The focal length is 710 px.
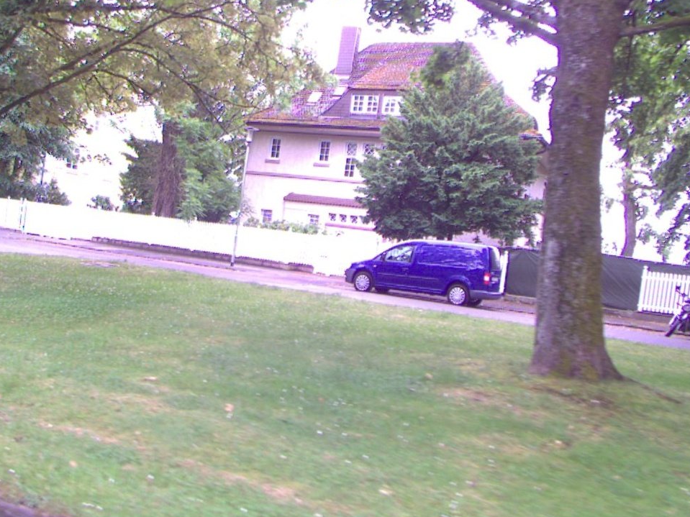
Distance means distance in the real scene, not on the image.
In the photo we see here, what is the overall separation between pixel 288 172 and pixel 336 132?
11.8ft

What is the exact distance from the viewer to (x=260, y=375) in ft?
22.8

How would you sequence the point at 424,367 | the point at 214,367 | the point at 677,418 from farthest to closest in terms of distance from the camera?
1. the point at 424,367
2. the point at 214,367
3. the point at 677,418

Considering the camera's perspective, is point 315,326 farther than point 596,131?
Yes

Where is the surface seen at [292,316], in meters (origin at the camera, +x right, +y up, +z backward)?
(-0.87, -0.93, -11.69)

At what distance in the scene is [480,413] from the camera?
6.25m

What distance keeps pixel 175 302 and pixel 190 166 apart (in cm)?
2195

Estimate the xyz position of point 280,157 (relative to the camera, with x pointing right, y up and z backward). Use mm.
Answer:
(-3435, 5135, -37461)

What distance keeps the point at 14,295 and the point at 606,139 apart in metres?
9.05

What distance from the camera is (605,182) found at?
759cm

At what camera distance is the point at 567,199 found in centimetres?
738

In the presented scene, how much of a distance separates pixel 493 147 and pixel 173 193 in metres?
15.3

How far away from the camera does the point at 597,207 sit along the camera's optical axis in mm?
7414

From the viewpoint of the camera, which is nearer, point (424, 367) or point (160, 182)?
point (424, 367)

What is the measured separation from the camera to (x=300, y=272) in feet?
94.3

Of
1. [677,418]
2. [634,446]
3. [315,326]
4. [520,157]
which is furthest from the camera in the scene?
[520,157]

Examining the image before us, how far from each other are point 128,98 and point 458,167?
11.8 metres

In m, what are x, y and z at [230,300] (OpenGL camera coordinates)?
(-2.14, -0.77, -13.17)

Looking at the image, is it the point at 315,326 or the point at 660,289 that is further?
the point at 660,289

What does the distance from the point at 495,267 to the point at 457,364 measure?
42.1 feet

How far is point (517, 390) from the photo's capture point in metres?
7.05

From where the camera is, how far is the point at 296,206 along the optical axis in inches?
1445

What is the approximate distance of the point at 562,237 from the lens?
7.37 m
